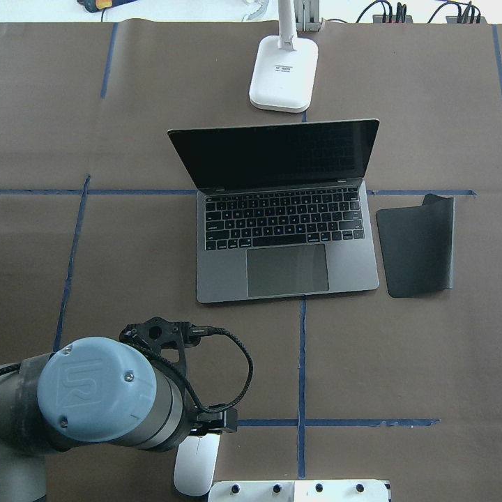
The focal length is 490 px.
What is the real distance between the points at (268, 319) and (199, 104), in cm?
45.7
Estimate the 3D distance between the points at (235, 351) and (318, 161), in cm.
37.1
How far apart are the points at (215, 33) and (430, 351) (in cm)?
77.6
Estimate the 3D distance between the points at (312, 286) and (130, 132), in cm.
46.6
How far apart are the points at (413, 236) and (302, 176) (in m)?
0.229
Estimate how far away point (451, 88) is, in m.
0.984
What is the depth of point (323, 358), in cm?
79.2
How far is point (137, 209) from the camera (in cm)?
88.7
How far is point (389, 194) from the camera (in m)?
0.896
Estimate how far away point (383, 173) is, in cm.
91.2
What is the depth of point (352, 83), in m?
0.984
